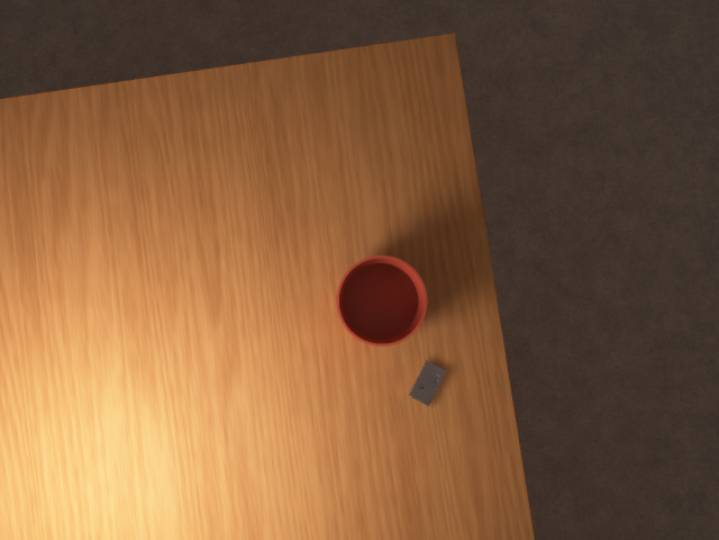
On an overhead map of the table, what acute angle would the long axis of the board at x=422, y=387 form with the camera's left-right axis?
Approximately 62 degrees.
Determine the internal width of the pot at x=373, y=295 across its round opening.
Approximately 0.13 metres.
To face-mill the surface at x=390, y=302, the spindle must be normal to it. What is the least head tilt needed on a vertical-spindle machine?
Approximately 0 degrees.
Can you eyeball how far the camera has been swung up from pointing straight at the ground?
Approximately 3 degrees.
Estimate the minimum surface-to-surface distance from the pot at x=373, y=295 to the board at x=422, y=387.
Approximately 0.06 metres.
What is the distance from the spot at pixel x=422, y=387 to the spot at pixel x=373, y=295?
Approximately 0.17 metres.
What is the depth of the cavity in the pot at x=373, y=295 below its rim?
Approximately 0.10 metres.
